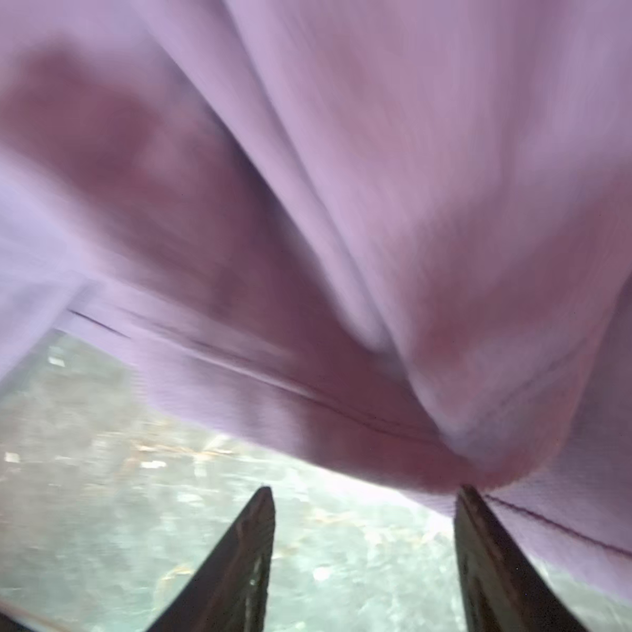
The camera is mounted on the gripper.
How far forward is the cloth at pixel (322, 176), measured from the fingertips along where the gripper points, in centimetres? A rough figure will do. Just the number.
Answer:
5
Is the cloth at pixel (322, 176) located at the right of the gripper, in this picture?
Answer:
No.
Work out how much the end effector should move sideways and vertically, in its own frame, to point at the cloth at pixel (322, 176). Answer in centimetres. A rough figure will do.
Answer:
1 to the left / 7 up
